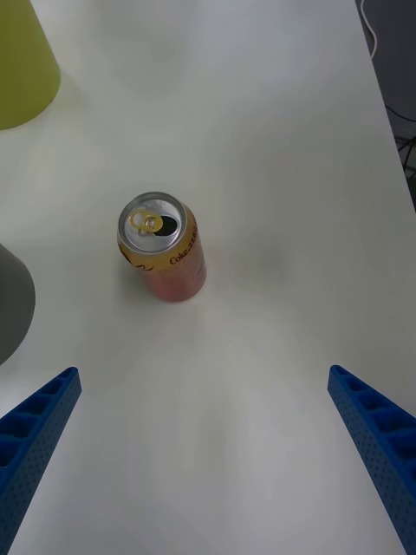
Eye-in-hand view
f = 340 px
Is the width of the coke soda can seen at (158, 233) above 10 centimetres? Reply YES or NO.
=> NO
